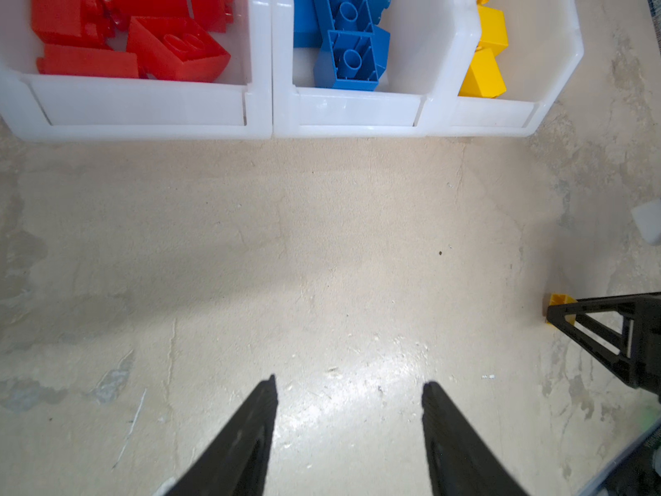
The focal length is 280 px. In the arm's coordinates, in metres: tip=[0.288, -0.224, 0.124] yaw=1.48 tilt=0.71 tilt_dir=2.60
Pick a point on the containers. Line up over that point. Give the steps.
Containers: pixel (354, 112)
Going straight down, the gripper lands at: (295, 343)
Error right in the picture ≈ 0.027 m
Error up in the picture ≈ 0.143 m
Picture right, in the arm's axes = (cos(yaw), sin(yaw)) = (cos(1.48), sin(1.48)) = (0.091, 0.996)
Picture up, in the arm's axes = (-sin(yaw), cos(yaw)) = (-0.996, 0.091)
Move = error right * picture right + error up * picture up = 0.027 * (0.091, 0.996) + 0.143 * (-0.996, 0.091) = (-0.140, 0.040) m
Goal = tip + move = (0.288, -0.224) + (-0.140, 0.040) = (0.148, -0.184) m
Distance to move = sqrt((-0.140)^2 + 0.040^2) = 0.146 m
Lined up before moving (within 0.02 m)? 0.146 >= 0.02, so no
